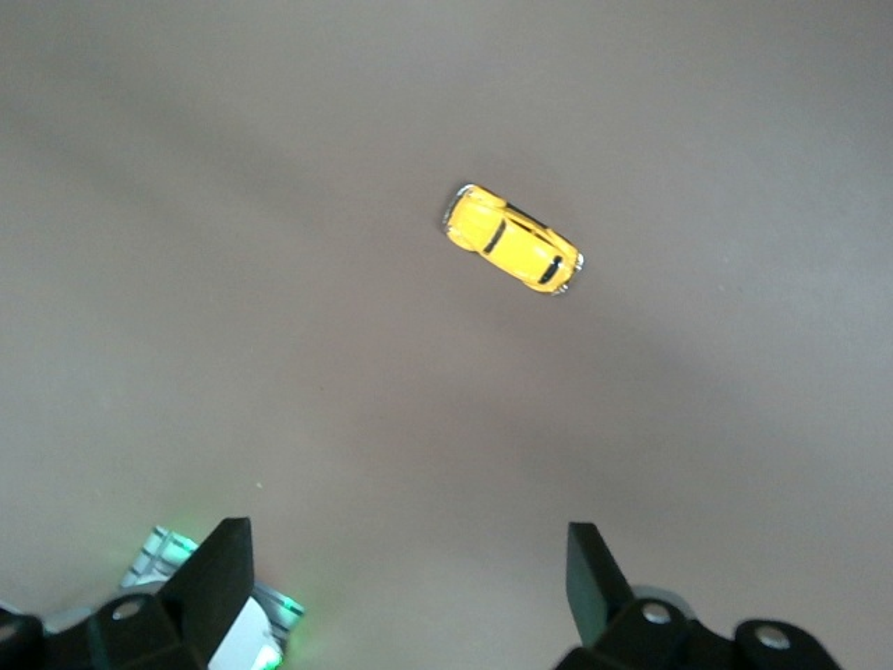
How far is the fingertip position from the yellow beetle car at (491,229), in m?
0.280m
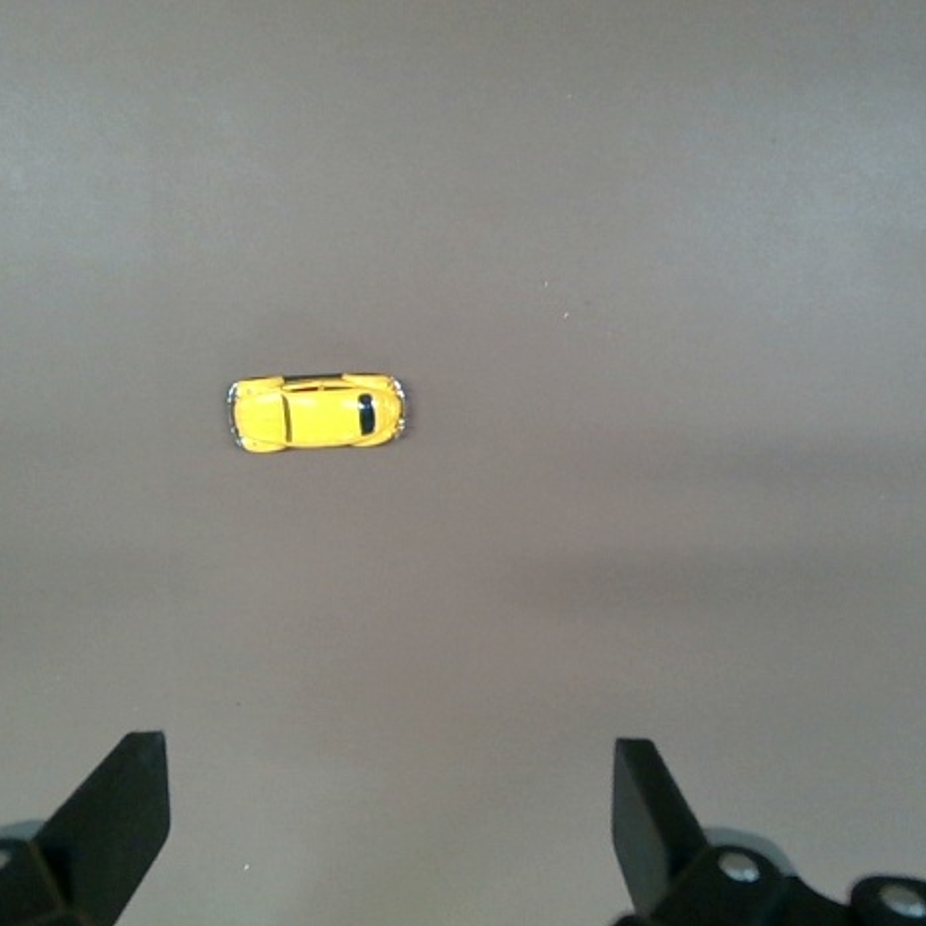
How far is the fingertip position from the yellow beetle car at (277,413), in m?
0.337m
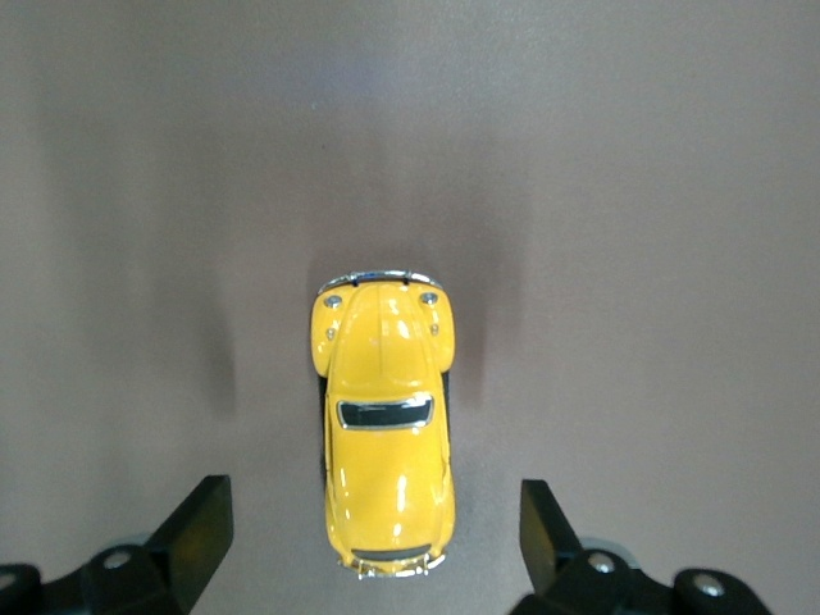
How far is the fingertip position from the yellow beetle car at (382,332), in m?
0.055m
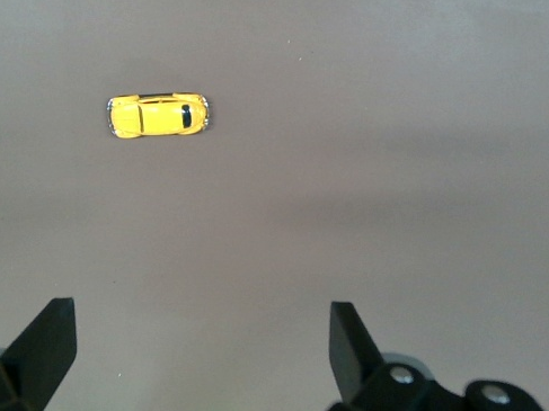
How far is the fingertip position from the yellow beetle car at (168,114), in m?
0.326m
